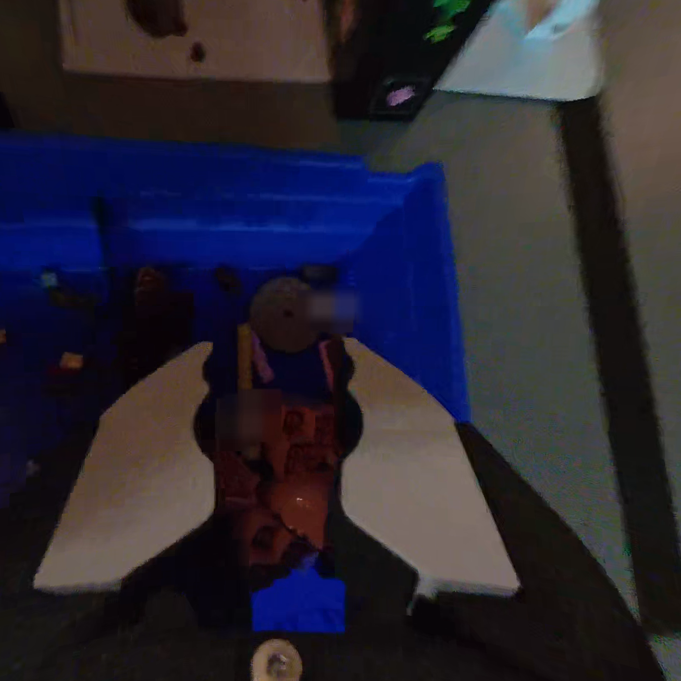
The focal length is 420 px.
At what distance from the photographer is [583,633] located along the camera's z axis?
0.191 feet

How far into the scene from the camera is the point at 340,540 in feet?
0.226

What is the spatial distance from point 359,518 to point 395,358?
154 mm

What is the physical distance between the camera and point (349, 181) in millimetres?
188

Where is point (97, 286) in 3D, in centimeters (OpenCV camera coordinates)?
(-14.0, -3.0, 22.4)

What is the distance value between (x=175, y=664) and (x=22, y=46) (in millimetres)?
347

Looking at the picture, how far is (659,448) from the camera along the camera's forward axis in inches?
13.76

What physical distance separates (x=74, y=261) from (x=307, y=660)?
230 mm

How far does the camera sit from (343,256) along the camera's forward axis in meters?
0.264

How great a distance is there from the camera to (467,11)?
9.73 inches

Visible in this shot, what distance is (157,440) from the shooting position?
80 millimetres

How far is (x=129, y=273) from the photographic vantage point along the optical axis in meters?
0.231

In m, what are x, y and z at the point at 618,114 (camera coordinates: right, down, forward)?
(0.218, -0.180, 0.400)

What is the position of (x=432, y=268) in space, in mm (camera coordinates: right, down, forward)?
(37, -30, 194)

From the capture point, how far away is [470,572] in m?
0.064
